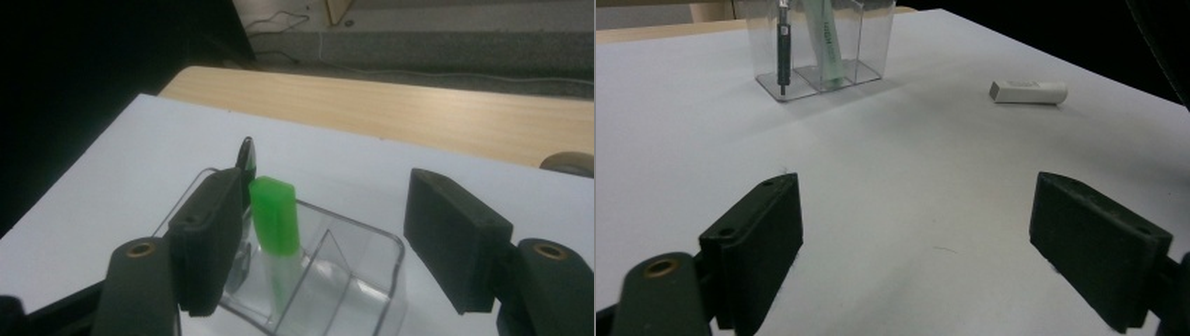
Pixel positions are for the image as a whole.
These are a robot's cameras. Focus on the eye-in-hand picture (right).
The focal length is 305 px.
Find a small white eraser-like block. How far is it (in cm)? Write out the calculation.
Location: (1029, 91)
Edge pixels: (990, 91), (1067, 93)
Apparent size = √((1067 - 990)² + (93 - 91)²) = 77 px
Actual size ≈ 9.3 cm
Distance = focal length · actual size / apparent size = 305 · 9.3 / 77 = 36.8 cm
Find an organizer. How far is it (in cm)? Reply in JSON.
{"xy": [827, 48], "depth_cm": 27.3}
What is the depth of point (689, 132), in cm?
22.9
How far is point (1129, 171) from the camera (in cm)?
29.0
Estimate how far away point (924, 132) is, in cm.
28.1
